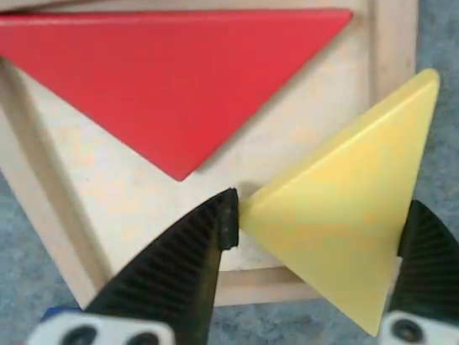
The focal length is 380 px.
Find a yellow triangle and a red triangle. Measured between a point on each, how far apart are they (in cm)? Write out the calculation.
Yellow triangle: at (345, 203), depth ≈ 11.1 cm
Red triangle: at (177, 76), depth ≈ 11.5 cm
Difference across the image ≈ 6.2 cm
Depth difference = 11.5 − 11.1 = 0.4 cm
Distance = √(difference across the image² + depth difference²) = √(6.2² + 0.4²) = 6.2 cm
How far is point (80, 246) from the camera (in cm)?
14.8
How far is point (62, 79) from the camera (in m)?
0.12
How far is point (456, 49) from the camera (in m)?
0.11
